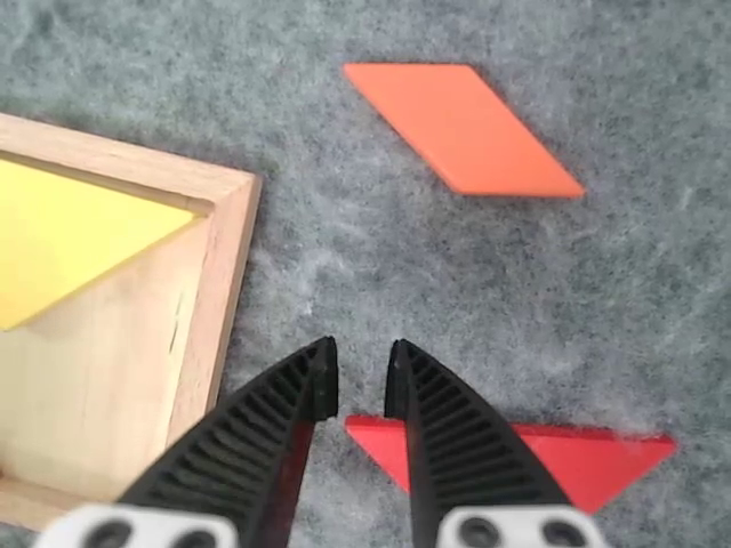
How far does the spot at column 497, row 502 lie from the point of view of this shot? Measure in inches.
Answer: Somewhere near 3.1 inches.
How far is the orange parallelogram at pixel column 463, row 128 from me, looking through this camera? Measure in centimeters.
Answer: Around 14.3 centimeters.
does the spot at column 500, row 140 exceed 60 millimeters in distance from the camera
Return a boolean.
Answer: True
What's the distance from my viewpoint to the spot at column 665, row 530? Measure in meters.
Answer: 0.157 meters, roughly.
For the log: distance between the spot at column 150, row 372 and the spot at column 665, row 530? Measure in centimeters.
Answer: They're about 16.5 centimeters apart.
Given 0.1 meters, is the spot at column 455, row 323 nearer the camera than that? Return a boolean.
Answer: False
